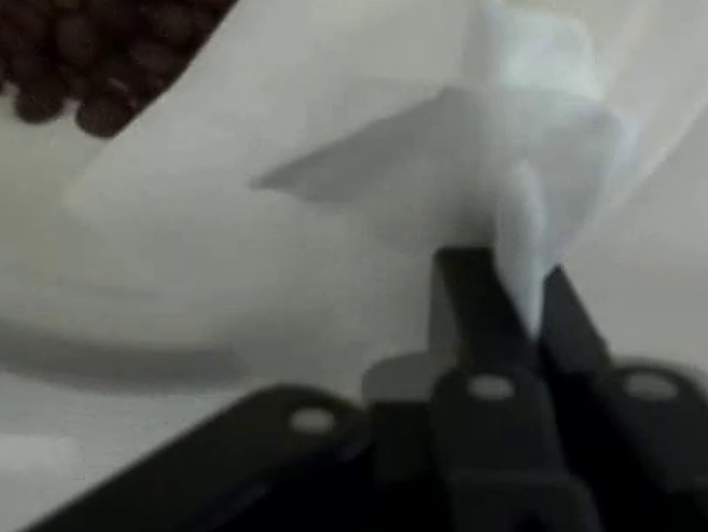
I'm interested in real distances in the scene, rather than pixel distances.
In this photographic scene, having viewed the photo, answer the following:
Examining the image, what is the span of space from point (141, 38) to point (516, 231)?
8.3 centimetres

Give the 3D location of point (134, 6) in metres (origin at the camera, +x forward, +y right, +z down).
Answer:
(0.207, -0.037, -0.043)

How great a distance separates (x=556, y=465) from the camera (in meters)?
0.113

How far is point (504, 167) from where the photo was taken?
16.7cm

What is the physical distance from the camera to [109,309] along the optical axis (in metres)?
0.199

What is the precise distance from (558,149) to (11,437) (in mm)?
155

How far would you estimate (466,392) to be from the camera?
128 mm

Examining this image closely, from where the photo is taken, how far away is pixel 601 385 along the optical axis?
0.132 metres

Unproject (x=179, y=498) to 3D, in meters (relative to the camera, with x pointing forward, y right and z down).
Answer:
(0.108, -0.015, 0.020)

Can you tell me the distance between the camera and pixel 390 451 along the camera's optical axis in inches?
5.03

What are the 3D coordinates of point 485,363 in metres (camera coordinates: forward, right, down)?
(0.136, 0.014, 0.010)

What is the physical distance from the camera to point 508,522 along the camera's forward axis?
0.330 feet

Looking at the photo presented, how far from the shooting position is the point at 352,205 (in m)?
0.182

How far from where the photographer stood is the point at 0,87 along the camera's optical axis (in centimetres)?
20.7

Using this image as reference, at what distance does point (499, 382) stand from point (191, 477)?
3.5 cm
